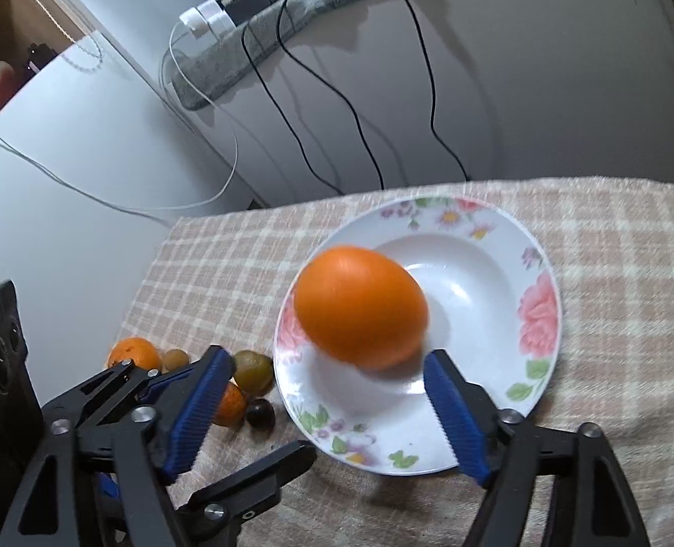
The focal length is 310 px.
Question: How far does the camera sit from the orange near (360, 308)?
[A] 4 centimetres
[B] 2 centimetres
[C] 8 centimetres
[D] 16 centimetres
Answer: D

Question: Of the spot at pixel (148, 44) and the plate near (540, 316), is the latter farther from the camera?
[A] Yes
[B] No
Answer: B

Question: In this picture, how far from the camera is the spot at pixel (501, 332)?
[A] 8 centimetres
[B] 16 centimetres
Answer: B

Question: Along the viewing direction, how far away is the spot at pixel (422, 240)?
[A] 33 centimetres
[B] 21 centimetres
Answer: B

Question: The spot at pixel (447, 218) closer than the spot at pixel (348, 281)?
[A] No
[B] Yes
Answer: A

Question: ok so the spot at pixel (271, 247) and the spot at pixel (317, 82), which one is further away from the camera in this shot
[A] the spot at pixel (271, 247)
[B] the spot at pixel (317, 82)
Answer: B

